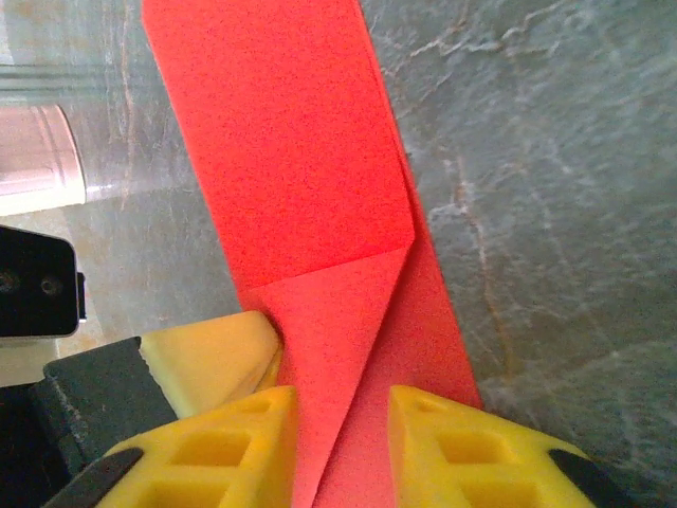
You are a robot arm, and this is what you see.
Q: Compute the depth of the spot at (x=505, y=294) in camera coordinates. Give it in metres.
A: The spot at (x=505, y=294) sits about 0.07 m away.
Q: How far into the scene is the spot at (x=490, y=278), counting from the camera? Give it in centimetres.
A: Maybe 7 cm.
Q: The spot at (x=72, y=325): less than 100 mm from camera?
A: No.
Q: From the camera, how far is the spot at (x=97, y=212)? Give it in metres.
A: Its depth is about 0.35 m.
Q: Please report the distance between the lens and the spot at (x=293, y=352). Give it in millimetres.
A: Maybe 132 mm.
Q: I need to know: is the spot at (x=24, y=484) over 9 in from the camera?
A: No.
